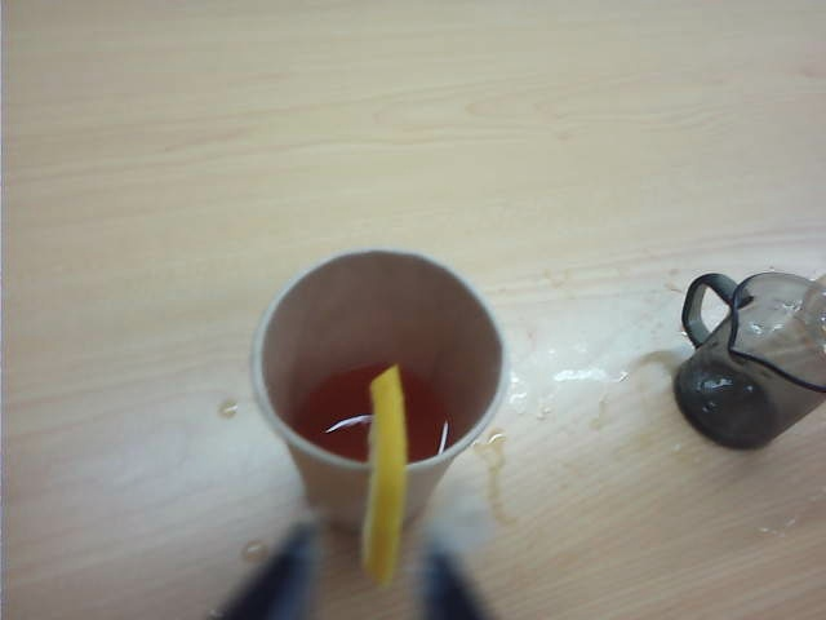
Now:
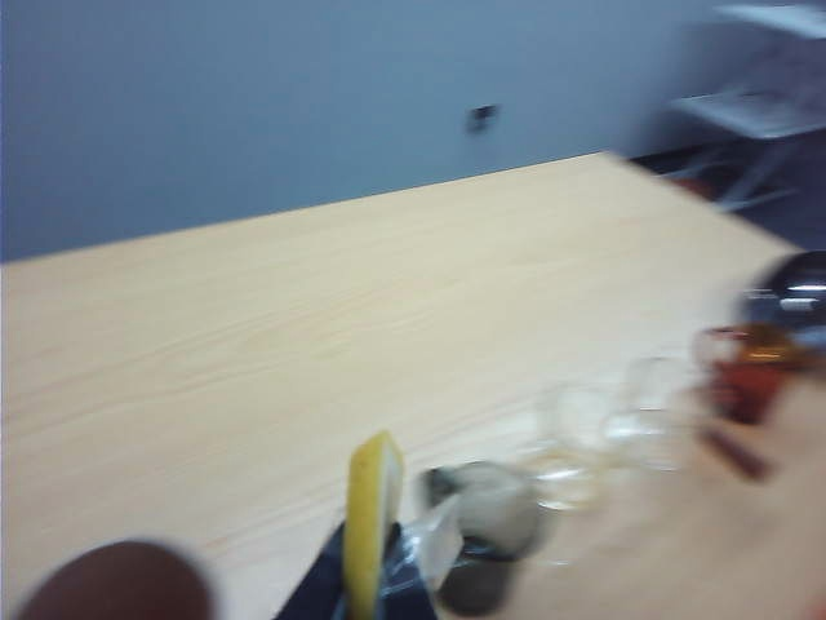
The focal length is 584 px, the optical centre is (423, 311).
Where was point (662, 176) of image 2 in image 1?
out of view
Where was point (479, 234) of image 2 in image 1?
[747, 32]
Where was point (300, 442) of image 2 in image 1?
[520, 223]
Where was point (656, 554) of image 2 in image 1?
out of view
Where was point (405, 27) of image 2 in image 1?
out of view
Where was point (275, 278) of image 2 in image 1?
[498, 44]
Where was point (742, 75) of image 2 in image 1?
out of view
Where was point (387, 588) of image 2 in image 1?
on the gripper
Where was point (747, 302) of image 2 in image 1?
out of view
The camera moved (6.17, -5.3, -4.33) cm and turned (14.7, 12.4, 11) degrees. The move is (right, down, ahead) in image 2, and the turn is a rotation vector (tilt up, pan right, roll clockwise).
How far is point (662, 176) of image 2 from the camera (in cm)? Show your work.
Same point in image 1: out of view, so can't triangulate
Estimated depth ≈ 295.0 cm
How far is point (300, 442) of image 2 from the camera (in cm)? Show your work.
Same point in image 1: (520, 223)
Lens distortion: small
Without the rotation = (520, 223) rotated by (-14.7, -12.4, -11) degrees = (389, 369)
Disparity in x = 389 - 300 = 89 px
Pixels from centre = 389 - 423 = -34 px
Depth = (focal length · move right - pixels from centre · move ahead) / disparity = (584 · 6.17 - (-34) · (-4.33)) / 89 = (3603.28 - 147.22) / 89 = 3456.06 / 89 = 38.8 cm
